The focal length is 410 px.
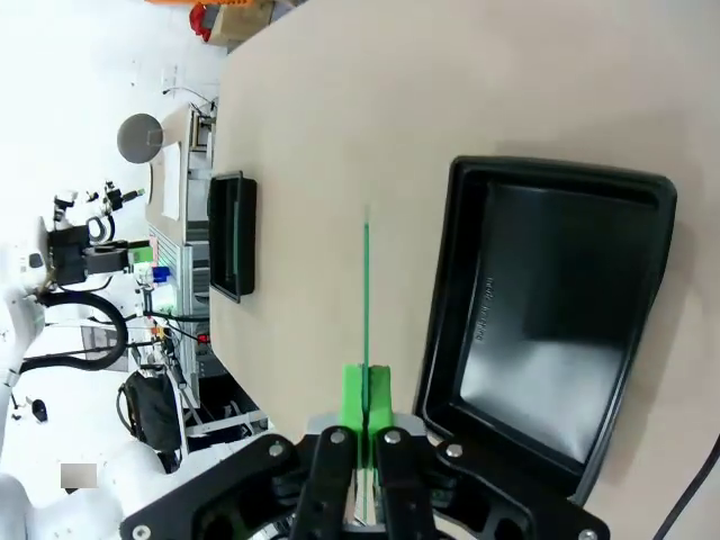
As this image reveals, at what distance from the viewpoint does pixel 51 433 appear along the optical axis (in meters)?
2.462

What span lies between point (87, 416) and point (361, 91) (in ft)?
11.202

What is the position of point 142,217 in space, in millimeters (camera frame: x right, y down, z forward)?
(-1645, -477, 2726)

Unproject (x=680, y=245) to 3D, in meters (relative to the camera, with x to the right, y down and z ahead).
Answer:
(0.164, -0.018, 0.159)

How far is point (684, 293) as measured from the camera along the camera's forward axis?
0.158 meters

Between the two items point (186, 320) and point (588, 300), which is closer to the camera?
point (588, 300)

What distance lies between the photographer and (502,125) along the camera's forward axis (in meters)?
0.241

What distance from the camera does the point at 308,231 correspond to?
442 millimetres

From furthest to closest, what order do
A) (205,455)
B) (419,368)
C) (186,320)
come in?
(186,320)
(205,455)
(419,368)

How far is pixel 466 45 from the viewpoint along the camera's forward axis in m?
0.255

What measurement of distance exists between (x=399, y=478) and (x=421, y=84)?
292 mm

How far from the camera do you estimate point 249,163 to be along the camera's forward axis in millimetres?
568

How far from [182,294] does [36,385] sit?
204.7 centimetres

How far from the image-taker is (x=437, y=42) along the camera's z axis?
0.275m

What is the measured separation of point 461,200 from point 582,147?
8.3 cm

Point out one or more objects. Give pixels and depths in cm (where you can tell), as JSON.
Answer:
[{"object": "bare tray", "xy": [550, 327], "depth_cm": 22.5}, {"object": "BCB", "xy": [366, 303]}]

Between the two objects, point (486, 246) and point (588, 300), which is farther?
point (486, 246)

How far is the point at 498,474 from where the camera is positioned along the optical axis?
9.3 cm
